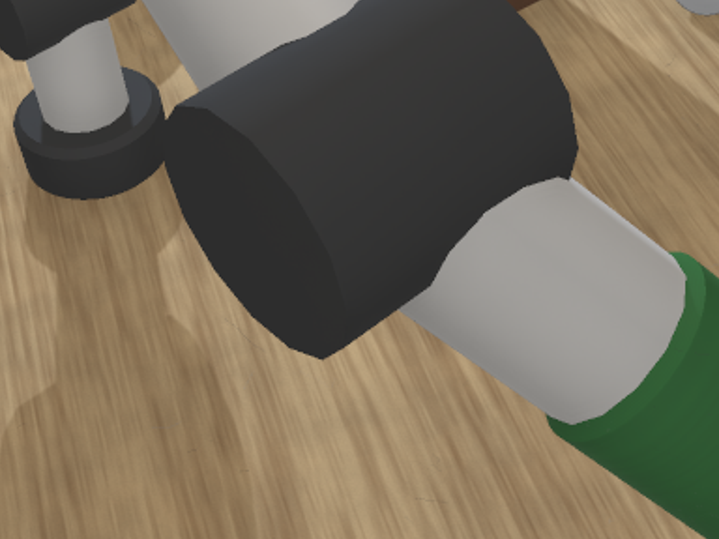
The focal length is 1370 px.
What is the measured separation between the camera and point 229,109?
255mm

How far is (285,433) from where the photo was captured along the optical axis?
59.5 cm

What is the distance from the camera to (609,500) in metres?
0.557

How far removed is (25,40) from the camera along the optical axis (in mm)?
630

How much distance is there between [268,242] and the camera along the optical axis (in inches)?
10.50
